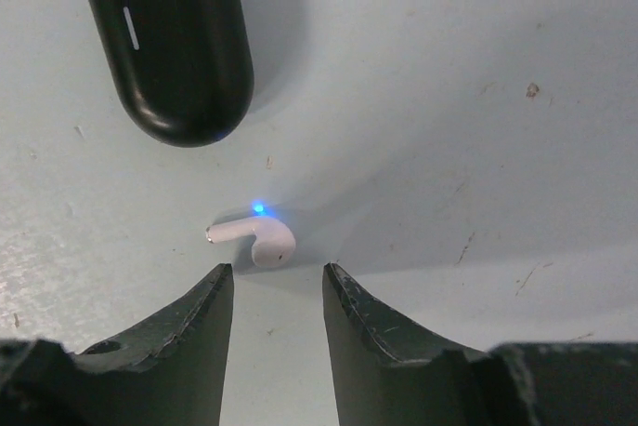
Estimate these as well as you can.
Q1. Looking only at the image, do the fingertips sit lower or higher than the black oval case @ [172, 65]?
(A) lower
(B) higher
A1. (A) lower

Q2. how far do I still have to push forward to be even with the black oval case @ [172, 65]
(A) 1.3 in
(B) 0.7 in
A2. (B) 0.7 in

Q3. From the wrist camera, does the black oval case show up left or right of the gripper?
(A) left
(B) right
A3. (A) left

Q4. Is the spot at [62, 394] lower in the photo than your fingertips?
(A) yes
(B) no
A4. (A) yes

